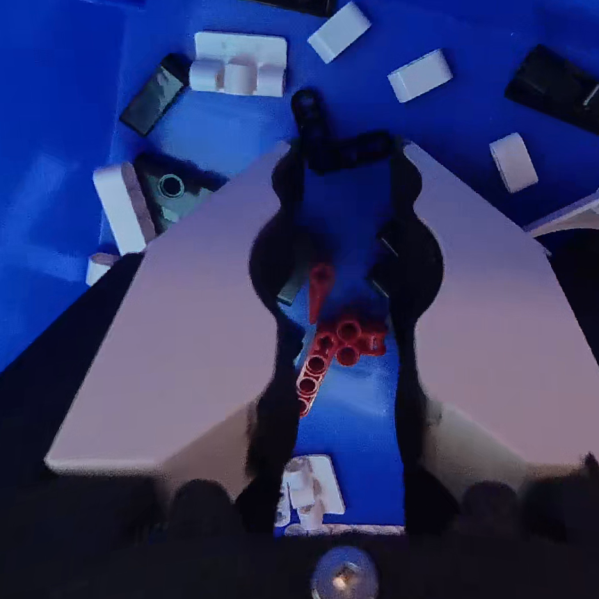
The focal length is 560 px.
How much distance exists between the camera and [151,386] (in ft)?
0.255

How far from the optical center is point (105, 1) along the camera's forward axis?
0.398ft

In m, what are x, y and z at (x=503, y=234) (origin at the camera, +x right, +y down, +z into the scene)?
(0.036, -0.012, 0.096)

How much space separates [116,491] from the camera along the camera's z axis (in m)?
0.068

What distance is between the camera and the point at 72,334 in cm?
8.5

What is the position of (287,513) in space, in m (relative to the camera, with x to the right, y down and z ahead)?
(-0.003, 0.068, 0.205)

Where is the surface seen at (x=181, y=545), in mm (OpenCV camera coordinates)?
(-11, 22, 59)

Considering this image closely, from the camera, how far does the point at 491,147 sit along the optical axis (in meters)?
0.141

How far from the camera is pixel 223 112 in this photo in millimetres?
149

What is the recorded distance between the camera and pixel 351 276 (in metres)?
0.168

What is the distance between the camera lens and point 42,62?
4.54 inches

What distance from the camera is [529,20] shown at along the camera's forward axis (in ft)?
0.368

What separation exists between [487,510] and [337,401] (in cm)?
12.7
